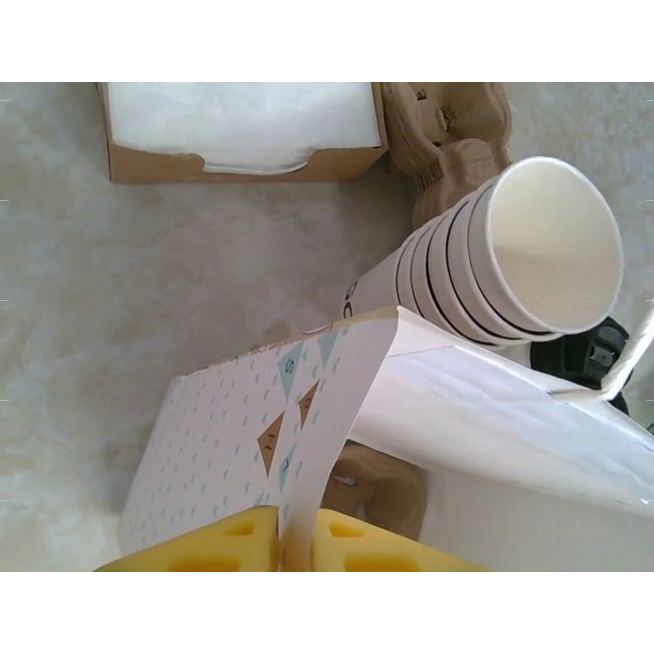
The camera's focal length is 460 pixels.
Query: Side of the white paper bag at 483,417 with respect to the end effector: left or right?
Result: right
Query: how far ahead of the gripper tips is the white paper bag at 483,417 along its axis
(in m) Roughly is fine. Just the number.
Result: 0.07
